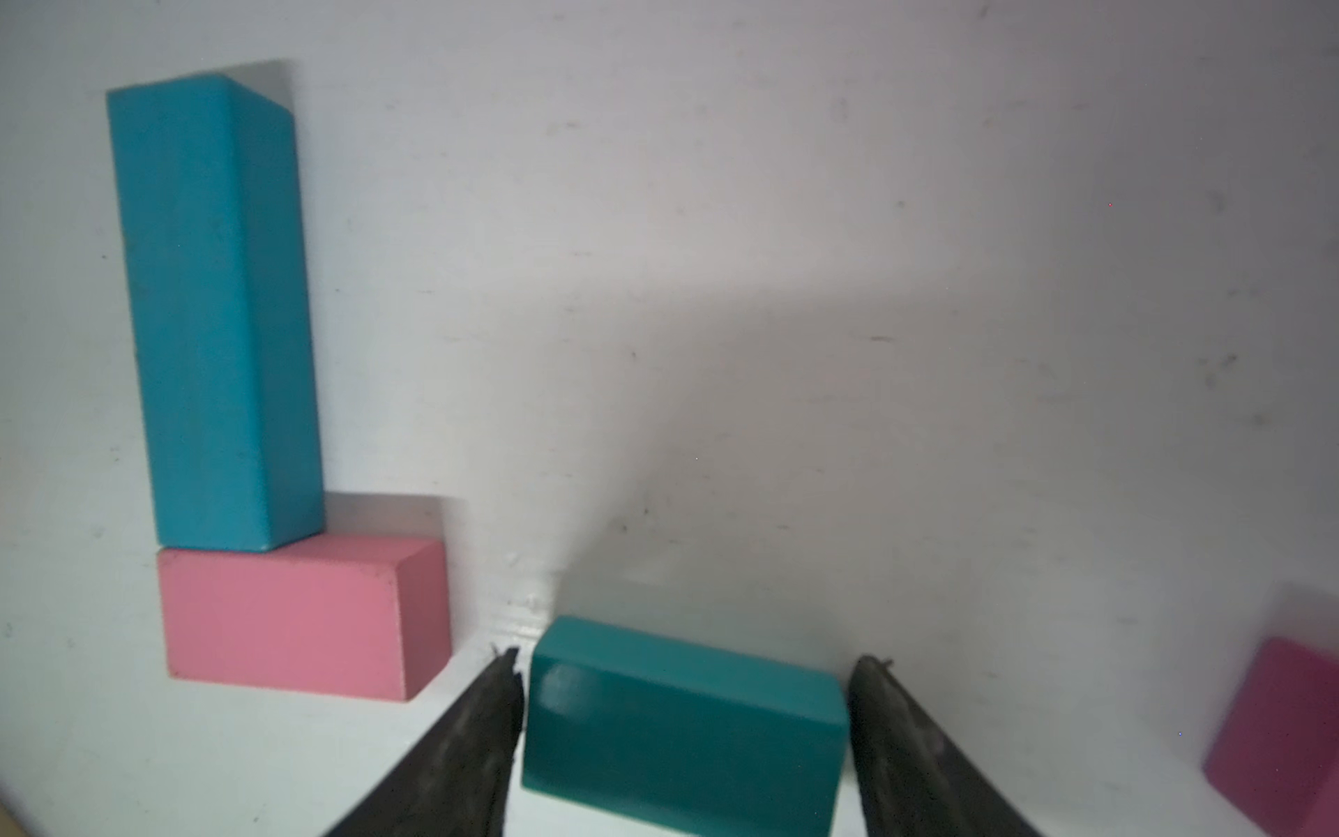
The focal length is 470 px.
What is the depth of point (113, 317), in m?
0.112
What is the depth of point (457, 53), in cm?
9.3
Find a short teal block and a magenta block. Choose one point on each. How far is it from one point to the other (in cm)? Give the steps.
Short teal block: at (685, 736), depth: about 8.5 cm
Magenta block: at (328, 614), depth: about 9.6 cm
Difference in the image plane: about 7.5 cm
Depth difference = 9.6 - 8.5 = 1.1 cm
Straight-line distance = sqrt(difference in the image plane^2 + depth difference^2) = sqrt(7.5^2 + 1.1^2) = 7.6 cm
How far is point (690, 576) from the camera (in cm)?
9.9
